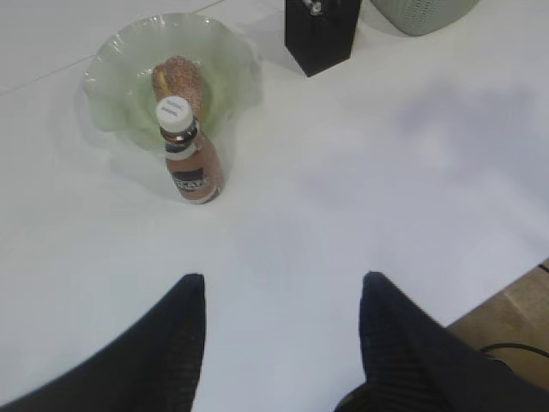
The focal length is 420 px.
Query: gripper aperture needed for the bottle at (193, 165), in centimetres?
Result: Best guess: 4.9cm.
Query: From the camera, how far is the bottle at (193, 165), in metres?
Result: I'd estimate 0.446m.
